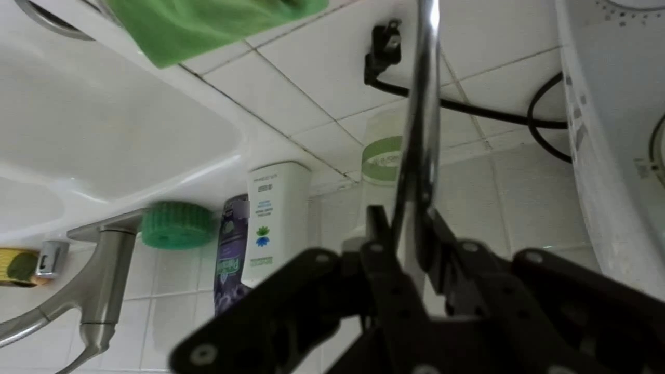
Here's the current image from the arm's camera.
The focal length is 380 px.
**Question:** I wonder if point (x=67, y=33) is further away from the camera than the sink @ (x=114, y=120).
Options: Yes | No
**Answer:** No

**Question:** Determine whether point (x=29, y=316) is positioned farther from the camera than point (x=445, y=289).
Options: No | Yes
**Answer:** Yes

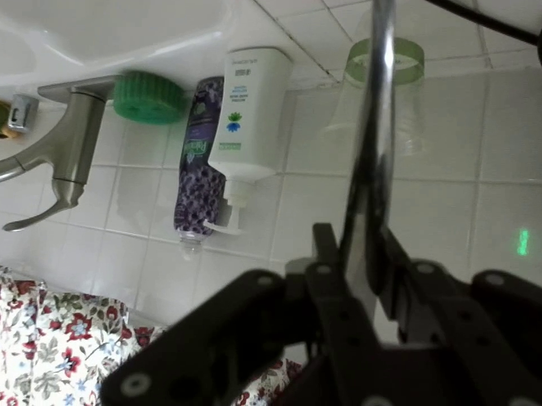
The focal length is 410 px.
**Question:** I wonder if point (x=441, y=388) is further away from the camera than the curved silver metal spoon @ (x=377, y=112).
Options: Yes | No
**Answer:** No

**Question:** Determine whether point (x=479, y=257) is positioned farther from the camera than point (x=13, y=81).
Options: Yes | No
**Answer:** No

